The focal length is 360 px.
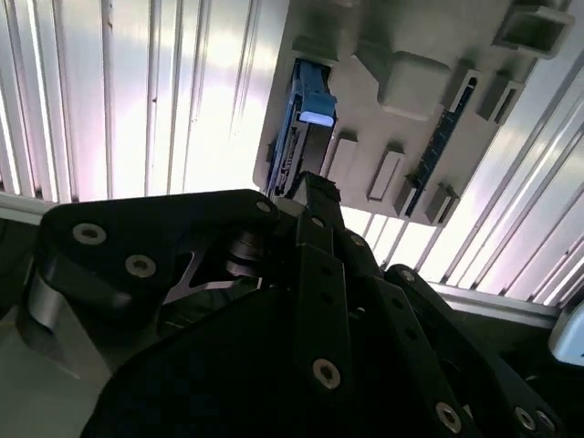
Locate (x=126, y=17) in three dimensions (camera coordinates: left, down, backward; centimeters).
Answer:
(13.7, -16.7, -29.9)

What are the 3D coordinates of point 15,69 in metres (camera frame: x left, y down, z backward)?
(0.250, -0.134, -0.325)

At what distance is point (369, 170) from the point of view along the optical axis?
35.6 cm

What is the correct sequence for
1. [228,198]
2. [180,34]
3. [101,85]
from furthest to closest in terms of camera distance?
1. [101,85]
2. [180,34]
3. [228,198]

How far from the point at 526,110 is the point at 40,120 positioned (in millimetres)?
461

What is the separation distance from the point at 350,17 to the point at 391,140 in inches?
4.39

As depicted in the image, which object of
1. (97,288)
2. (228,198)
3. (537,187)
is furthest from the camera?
(537,187)

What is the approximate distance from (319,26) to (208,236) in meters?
0.256

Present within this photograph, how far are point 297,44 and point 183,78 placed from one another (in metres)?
0.107

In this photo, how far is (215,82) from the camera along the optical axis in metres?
0.326

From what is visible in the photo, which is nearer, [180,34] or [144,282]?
[144,282]

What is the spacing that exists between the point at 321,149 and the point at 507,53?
0.717 ft

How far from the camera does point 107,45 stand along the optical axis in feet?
1.024

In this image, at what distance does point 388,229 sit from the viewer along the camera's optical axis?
405 mm

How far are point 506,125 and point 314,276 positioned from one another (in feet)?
1.100

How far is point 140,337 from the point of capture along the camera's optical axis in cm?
7.2

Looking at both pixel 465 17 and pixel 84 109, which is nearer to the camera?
pixel 465 17

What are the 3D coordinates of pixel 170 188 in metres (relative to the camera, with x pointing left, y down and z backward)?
(0.128, -0.031, -0.386)

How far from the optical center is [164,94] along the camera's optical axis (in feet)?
1.093

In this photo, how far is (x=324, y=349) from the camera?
0.069 meters

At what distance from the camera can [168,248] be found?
80 millimetres

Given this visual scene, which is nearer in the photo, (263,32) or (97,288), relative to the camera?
(97,288)

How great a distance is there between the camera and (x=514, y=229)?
0.400 m
